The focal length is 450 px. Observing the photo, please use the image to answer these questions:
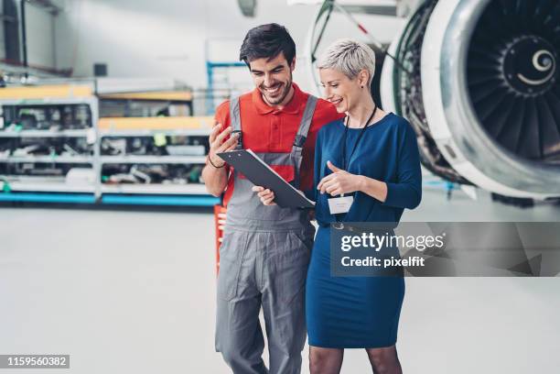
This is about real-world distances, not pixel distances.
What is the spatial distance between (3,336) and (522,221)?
5.01 m

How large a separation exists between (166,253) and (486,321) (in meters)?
2.48

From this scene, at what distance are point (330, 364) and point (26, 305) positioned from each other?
2117 millimetres

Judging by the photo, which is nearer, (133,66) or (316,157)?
(316,157)

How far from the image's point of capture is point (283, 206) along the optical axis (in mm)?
1311

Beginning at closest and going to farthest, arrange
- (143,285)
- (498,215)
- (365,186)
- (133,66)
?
(365,186) → (143,285) → (498,215) → (133,66)

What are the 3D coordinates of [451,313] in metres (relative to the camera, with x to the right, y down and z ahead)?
(0.96, 0.70, 2.49)

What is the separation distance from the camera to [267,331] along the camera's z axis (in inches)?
55.8

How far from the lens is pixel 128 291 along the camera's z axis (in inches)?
112

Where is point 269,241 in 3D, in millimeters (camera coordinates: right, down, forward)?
(-31, 163, 1332)

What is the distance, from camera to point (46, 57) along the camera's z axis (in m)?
11.2

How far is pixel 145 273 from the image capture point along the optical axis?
3.20m

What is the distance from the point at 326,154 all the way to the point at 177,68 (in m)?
10.4

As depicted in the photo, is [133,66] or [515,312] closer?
[515,312]

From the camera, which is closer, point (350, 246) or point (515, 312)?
point (350, 246)

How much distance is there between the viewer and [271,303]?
53.2 inches

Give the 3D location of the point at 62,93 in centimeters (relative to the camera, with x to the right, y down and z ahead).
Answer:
(-282, -120, 577)

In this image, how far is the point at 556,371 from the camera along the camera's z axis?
1.88 meters

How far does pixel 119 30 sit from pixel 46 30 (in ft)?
6.32

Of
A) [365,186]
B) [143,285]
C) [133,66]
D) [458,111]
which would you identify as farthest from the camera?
[133,66]

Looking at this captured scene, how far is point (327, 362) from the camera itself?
1286 millimetres

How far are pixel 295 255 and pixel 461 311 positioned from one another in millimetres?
1603

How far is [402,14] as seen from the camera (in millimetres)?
4461
